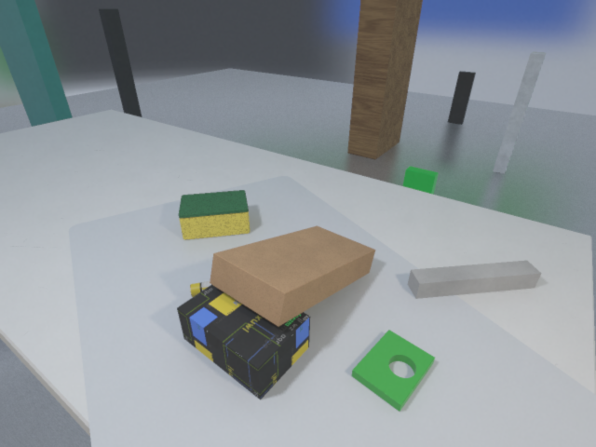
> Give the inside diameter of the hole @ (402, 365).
roughly 2.3 centimeters
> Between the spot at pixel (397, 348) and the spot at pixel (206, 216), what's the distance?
roughly 28.6 centimeters
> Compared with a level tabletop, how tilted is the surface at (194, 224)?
roughly 90 deg
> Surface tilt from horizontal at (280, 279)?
roughly 17 deg
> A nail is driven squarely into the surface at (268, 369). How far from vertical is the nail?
roughly 90 deg
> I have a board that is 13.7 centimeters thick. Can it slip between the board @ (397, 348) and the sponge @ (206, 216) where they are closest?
yep
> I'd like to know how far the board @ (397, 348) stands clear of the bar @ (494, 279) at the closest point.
roughly 6.6 centimeters
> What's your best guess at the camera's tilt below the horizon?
roughly 32 deg
